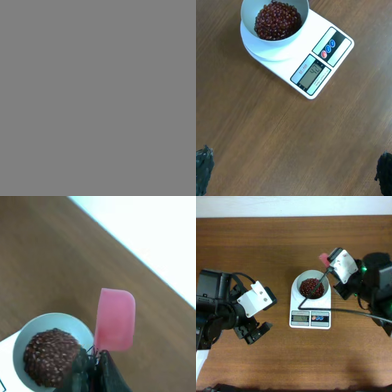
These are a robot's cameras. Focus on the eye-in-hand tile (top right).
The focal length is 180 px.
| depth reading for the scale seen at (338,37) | 36 cm. |
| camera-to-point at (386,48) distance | 37 cm. |
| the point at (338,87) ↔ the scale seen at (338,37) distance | 10 cm. |
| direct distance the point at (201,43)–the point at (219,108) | 16 cm. |
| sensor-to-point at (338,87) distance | 36 cm. |
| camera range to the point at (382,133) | 34 cm. |
